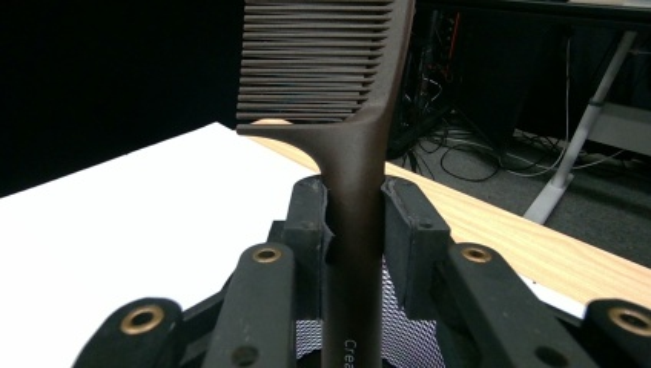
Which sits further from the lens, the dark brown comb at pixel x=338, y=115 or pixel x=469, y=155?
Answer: pixel x=469, y=155
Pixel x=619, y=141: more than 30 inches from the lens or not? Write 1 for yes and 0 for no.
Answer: 1
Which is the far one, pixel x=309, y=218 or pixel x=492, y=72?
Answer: pixel x=492, y=72
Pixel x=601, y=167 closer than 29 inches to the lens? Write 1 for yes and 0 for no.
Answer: 0
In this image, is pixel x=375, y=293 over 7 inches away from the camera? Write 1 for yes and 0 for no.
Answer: 0
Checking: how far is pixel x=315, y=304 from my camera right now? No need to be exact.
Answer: approx. 3 inches
